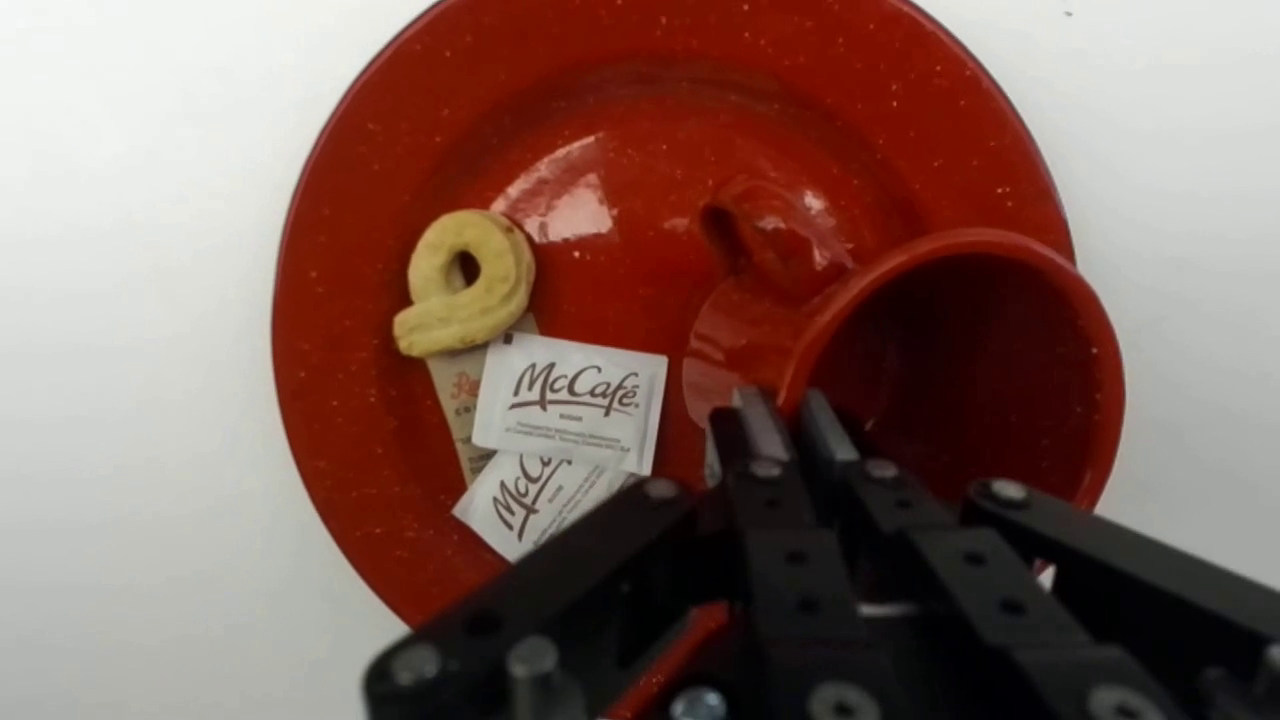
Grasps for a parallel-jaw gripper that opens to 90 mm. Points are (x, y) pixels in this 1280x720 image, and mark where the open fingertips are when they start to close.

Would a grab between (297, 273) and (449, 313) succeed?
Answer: No

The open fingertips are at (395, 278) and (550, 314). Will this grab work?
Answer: Yes

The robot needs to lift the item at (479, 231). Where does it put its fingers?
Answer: [[445, 185], [493, 370]]

